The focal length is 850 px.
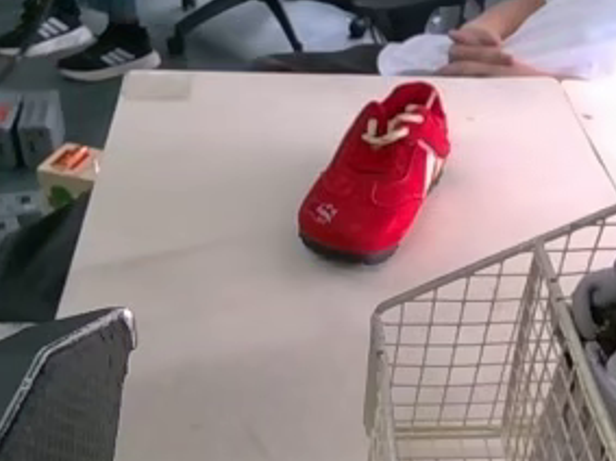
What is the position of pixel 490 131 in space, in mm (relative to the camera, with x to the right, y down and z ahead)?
(150, -81, 702)

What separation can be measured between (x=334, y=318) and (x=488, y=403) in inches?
4.32

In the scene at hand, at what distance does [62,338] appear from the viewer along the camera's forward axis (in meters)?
0.083

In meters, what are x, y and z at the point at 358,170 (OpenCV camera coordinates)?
(0.034, -0.039, 0.575)

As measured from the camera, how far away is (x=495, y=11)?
1234mm

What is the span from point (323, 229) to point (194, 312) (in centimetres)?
9.6

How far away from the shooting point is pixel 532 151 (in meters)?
0.681

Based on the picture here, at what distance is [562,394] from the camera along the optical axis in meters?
0.302

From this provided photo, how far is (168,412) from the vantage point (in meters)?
0.452

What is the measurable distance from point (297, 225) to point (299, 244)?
0.021 metres

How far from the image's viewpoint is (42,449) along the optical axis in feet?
0.240

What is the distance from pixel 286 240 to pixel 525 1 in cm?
84.1

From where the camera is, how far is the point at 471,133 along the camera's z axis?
0.697 m

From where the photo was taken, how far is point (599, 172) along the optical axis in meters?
0.657

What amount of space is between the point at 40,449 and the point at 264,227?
51.7 centimetres

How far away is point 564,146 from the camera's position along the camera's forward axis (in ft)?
2.251

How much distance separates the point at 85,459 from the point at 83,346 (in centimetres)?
1.1

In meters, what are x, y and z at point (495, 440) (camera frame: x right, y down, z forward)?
(0.098, 0.111, 0.437)
